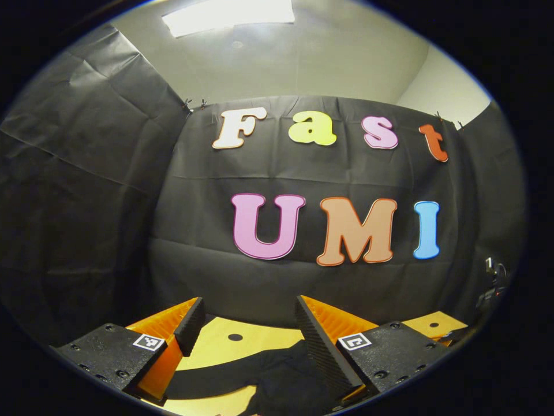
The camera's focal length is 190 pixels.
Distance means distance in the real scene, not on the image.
What distance is there between the spot at pixel (204, 153) and the spot at pixel (217, 275)?
66.6 cm.
depth from camera for the spot at pixel (345, 242)
64.6 cm.
How far back from the lens is the spot at pixel (217, 275)?
64.9 cm.
